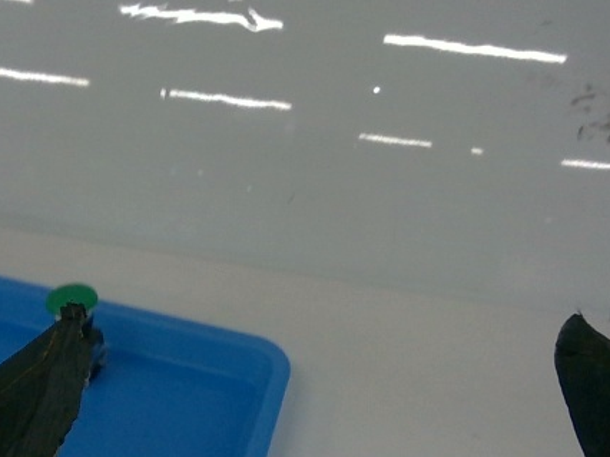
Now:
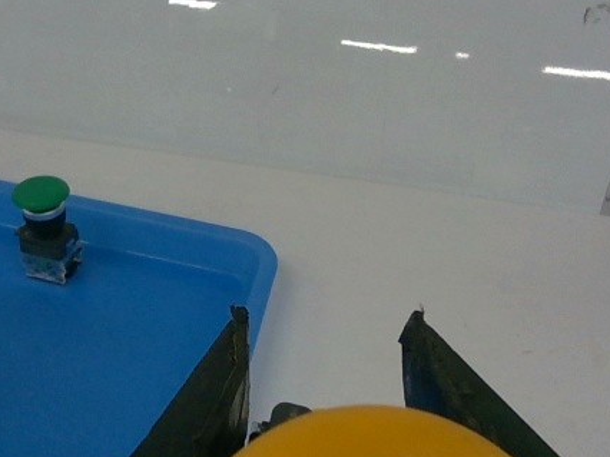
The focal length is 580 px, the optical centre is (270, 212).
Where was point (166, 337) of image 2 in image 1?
[183, 442]
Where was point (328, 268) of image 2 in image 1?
[341, 374]
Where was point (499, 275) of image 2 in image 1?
[508, 383]
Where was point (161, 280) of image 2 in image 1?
[179, 384]
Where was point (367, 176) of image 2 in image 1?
[379, 281]
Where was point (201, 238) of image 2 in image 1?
[219, 343]
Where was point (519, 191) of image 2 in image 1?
[527, 296]
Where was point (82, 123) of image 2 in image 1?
[110, 228]
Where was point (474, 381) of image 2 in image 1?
on the gripper
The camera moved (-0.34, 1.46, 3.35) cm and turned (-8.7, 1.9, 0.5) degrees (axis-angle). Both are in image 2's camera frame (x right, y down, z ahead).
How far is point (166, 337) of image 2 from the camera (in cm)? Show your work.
Match in image 1: (183, 442)
Lens distortion: small
Corrected for the turn = (183, 442) rotated by (8.7, -1.9, -0.5) degrees = (169, 347)
Disparity in y = 347 - 337 = 10 px
Pixels from centre = 347 - 212 = 135 px
Depth = (focal length × move down - pixels from centre × move ahead) / disparity = (580 × 1.46 - 135 × 3.35) / 10 = (846.8 - 452.25) / 10 = 394.55 / 10 = 39.5 cm
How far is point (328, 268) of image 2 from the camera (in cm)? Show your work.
Match in image 1: (341, 374)
Lens distortion: small
Corrected for the turn = (341, 374) rotated by (8.7, -1.9, -0.5) degrees = (321, 281)
Disparity in y = 281 - 268 = 13 px
Pixels from centre = 281 - 212 = 69 px
Depth = (focal length × move down - pixels from centre × move ahead) / disparity = (580 × 1.46 - 69 × 3.35) / 13 = (846.8 - 231.15) / 13 = 615.65 / 13 = 47.4 cm
